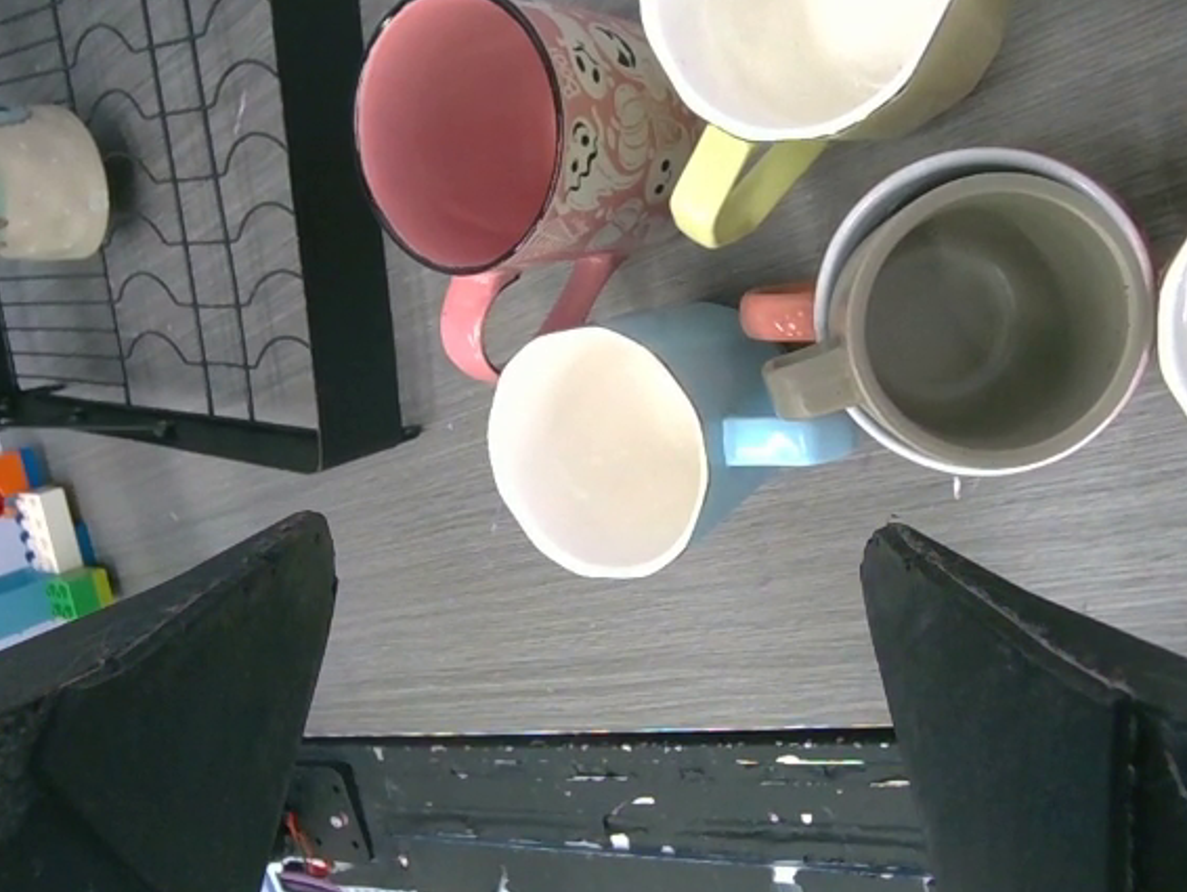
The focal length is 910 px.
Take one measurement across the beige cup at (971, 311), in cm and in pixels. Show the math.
Actual span ≈ 6.7 cm
Opposite edges: (920, 460), (1019, 173)
Span in pixels = sqrt((1019 - 920)^2 + (460 - 173)^2) = 304 px
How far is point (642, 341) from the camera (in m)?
0.27
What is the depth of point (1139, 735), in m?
0.07
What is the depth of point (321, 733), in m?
0.60
